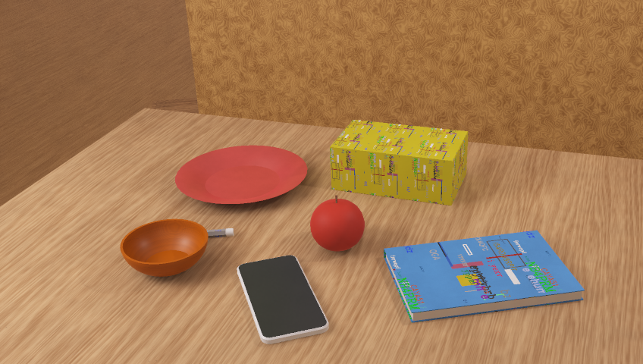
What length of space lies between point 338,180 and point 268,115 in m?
0.521

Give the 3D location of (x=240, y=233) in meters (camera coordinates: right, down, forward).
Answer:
(-0.103, 0.065, 1.014)

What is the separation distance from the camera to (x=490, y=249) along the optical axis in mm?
928

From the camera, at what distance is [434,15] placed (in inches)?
54.20

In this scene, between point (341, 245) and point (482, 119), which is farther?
point (482, 119)

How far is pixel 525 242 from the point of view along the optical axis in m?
0.940

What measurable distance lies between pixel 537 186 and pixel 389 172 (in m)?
0.209

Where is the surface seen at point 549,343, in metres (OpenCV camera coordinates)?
(0.228, 0.162, 0.793)

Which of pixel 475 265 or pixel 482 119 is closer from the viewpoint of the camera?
pixel 475 265

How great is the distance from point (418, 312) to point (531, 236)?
0.679ft

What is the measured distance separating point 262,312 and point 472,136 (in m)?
0.729

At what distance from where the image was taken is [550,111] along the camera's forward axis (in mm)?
1380

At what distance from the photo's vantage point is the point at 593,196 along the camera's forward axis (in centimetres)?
106.1

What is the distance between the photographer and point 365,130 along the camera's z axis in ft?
3.688

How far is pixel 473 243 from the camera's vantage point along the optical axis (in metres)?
0.942

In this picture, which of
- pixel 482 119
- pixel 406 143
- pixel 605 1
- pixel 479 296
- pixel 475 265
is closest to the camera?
pixel 479 296

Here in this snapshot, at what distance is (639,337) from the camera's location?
795 mm
